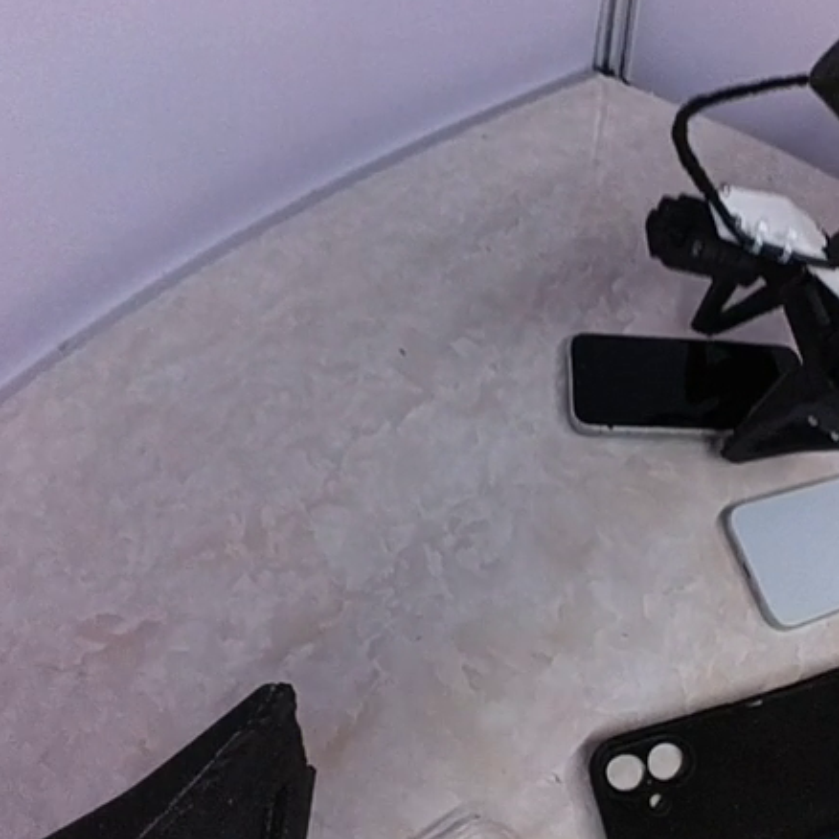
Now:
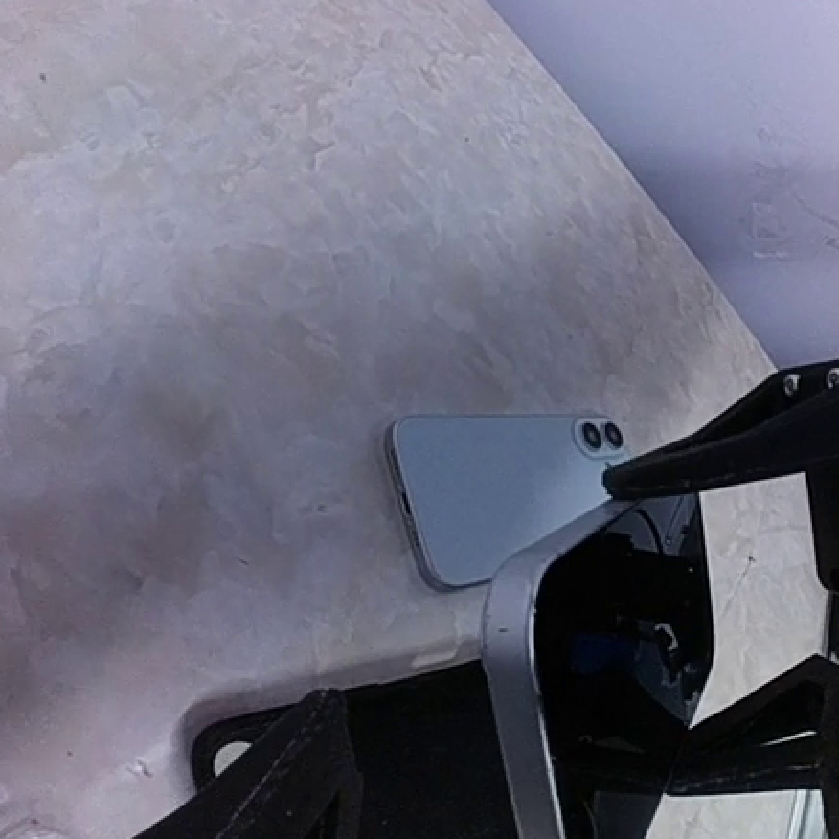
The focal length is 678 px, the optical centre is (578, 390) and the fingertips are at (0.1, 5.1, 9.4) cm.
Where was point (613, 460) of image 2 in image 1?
out of view
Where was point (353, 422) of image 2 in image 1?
[697, 521]
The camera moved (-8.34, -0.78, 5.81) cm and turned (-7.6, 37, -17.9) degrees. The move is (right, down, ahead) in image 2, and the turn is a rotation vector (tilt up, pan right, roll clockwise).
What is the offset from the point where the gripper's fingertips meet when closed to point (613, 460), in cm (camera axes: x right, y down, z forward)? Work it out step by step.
Match in image 1: out of view, so can't triangulate
Depth ≈ 34.8 cm
Right of the camera = (x - centre x) * depth / focal length = (613 - 578) * 34.8 / 678 = 1.8 cm
Down from the camera = (y - centre y) * depth / focal length = (460 - 390) * 34.8 / 678 = 3.6 cm
Offset = (right, down, depth) - fingertips = (1.8, 3.6, 34.8) - (0.1, 5.1, 9.4) = (1.7, -1.5, 25.4) cm
Between the fingers? no
